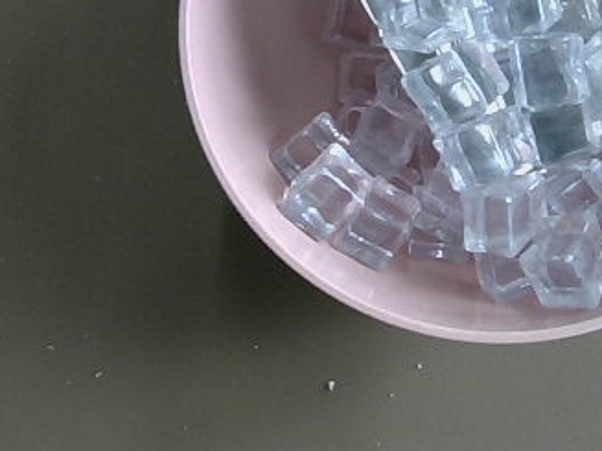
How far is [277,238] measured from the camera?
0.886 ft

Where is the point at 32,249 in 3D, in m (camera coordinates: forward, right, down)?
(0.380, -0.114, 0.010)

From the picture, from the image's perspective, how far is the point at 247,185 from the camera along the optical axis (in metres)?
0.28

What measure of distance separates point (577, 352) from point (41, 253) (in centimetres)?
22.9

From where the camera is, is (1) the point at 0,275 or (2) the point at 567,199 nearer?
(2) the point at 567,199

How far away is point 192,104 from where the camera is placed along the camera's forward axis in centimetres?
27.1

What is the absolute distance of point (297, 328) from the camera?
0.36 meters

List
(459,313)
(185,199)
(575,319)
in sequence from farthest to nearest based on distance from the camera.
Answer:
(185,199) > (459,313) > (575,319)

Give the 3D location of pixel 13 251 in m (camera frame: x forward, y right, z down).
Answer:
(0.381, -0.122, 0.011)

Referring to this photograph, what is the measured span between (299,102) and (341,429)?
13.5cm

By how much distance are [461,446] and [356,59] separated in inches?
6.39

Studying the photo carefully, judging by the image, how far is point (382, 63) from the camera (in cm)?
32.2

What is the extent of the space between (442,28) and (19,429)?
24.6 centimetres

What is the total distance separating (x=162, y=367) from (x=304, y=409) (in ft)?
0.20

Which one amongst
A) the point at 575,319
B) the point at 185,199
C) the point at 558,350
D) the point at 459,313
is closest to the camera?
the point at 575,319

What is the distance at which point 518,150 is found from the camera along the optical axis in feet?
0.89

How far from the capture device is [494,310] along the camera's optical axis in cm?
27.9

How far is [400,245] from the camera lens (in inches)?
11.86

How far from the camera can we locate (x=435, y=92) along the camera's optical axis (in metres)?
0.27

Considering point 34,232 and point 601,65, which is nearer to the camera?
point 601,65

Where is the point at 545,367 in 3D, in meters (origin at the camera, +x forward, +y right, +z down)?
(0.342, 0.100, 0.058)

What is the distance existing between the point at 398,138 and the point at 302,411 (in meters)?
0.13
